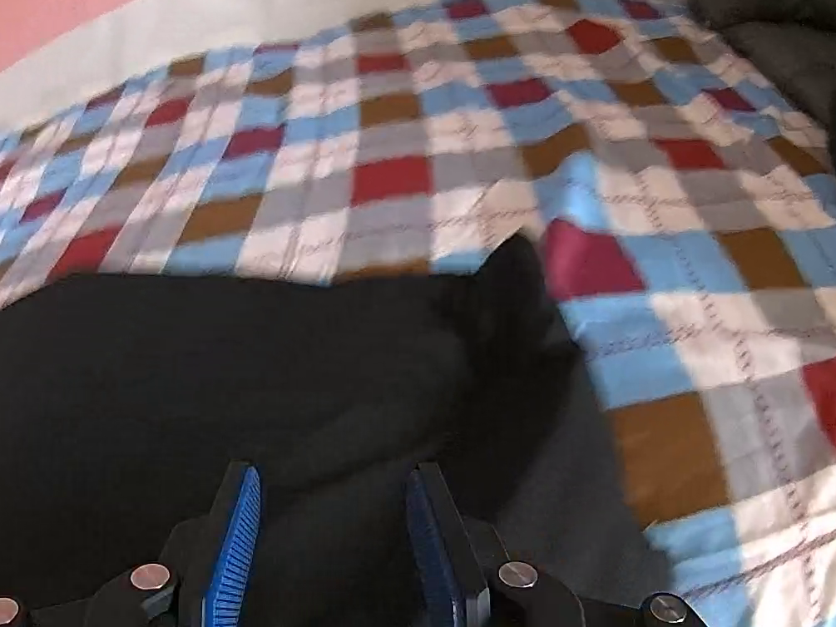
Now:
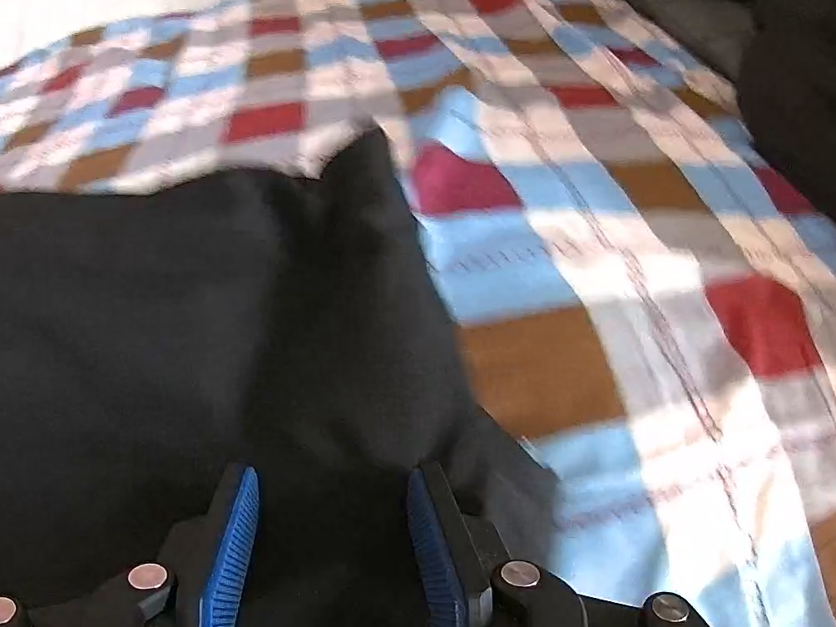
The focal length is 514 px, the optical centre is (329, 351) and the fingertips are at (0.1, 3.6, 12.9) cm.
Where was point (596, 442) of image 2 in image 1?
[704, 528]
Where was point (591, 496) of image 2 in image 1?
[696, 576]
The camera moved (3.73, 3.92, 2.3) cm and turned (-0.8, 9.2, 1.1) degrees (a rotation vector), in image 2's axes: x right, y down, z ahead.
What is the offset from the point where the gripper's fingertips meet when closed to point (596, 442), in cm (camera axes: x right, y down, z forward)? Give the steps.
In image 1: (704, 528)
Lens distortion: too large to triangulate
Depth by eye ≈ 18.7 cm
Right of the camera ≈ 10.9 cm
Down from the camera ≈ 3.7 cm
From the fingertips = (right, down, depth) − fingertips = (10.9, 3.7, 18.7) − (0.1, 3.6, 12.9) = (10.8, 0.1, 5.8) cm
Between the fingers? no
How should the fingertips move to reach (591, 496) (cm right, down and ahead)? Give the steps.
In image 1: (696, 576)
Lens distortion: too large to triangulate
Depth by eye ≈ 17.3 cm
Right of the camera ≈ 10.1 cm
Down from the camera ≈ 5.6 cm
From the fingertips = (right, down, depth) − fingertips = (10.1, 5.6, 17.3) − (0.1, 3.6, 12.9) = (10.0, 2.0, 4.4) cm
Between the fingers? no
